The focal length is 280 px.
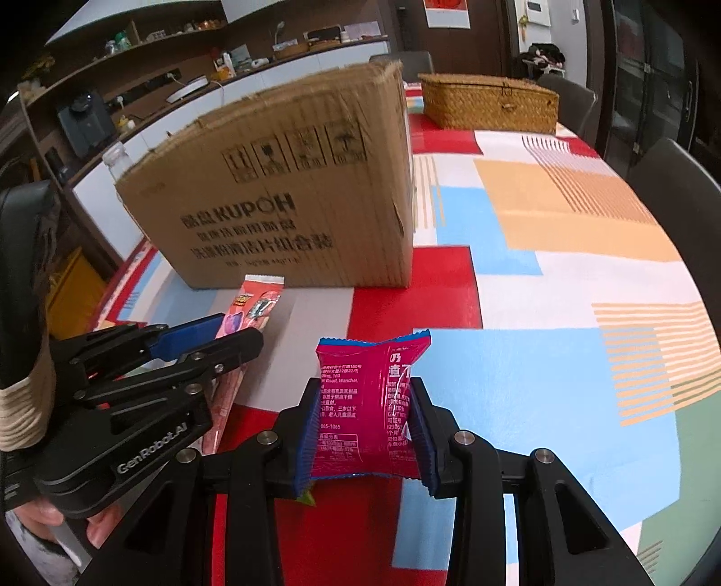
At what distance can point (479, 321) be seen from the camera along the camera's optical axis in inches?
7.26

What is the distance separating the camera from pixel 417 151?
1.153ft

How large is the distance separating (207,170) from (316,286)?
0.13 meters

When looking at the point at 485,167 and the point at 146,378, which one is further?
the point at 485,167

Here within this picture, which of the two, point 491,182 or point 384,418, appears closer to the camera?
point 384,418

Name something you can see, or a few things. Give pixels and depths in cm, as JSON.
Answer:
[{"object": "lidded woven wicker basket", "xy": [489, 102], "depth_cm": 34.2}, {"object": "patchwork-patterned tablecloth", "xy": [563, 289], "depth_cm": 18.3}, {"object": "magenta snack pouch", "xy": [367, 410], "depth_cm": 10.0}]

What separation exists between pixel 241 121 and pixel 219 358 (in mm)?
123

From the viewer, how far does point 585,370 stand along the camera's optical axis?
14.4 centimetres

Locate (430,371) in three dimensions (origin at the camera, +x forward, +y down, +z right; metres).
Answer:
(0.170, 0.039, 0.042)

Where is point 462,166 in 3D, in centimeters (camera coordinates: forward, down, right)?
(31.1, -18.8, 12.8)

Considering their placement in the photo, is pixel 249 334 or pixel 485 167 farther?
pixel 485 167

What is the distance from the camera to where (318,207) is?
6.07 inches

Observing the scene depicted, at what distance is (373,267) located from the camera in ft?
0.64

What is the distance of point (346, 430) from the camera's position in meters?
0.10

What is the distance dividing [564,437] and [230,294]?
295 millimetres

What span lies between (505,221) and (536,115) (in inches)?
13.59

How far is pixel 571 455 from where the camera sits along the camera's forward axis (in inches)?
4.60

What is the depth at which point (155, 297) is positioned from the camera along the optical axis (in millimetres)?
280
